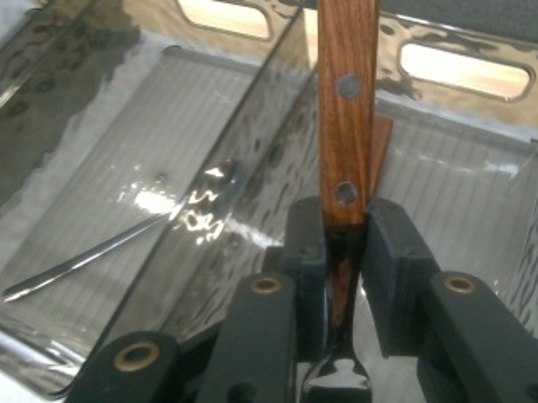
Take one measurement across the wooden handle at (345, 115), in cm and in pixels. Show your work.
True size ≈ 1.2 cm
Edge pixels: (320, 115), (372, 115)
Apparent size = 372 - 320 = 52 px
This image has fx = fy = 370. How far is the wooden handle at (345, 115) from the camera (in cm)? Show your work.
Distance = focal length * true size / apparent size = 370 * 1.2 / 52 = 8.5 cm
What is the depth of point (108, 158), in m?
0.30
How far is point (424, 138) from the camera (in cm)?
27.6
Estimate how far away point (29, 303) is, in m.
0.25
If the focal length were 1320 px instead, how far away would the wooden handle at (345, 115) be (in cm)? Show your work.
Distance = focal length * true size / apparent size = 1320 * 1.2 / 52 = 30.5 cm
